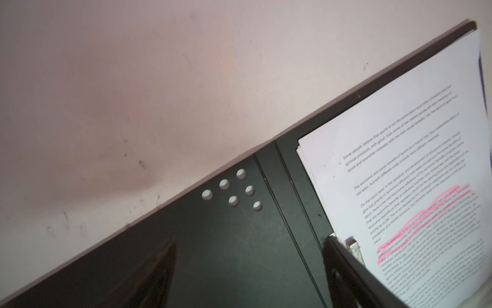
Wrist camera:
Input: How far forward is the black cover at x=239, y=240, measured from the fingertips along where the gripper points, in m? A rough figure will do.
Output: Approximately 0.04 metres
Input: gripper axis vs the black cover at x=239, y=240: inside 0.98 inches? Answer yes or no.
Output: No
